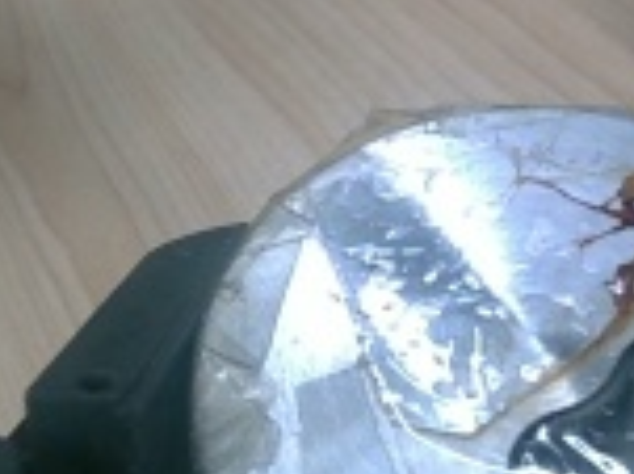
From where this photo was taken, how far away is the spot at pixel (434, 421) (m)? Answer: 0.069 meters
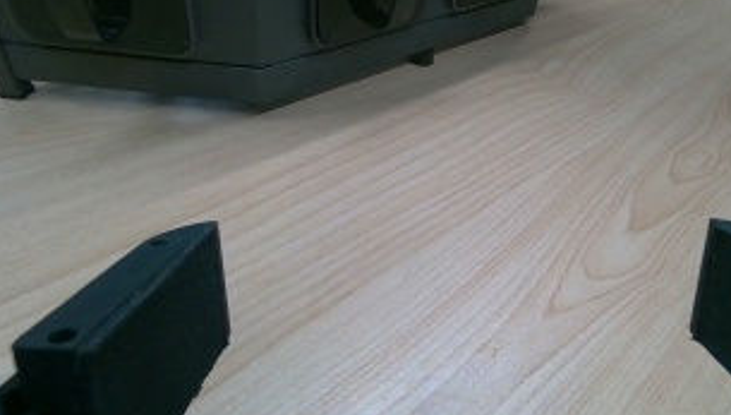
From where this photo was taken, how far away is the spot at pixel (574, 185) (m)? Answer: 0.261 meters
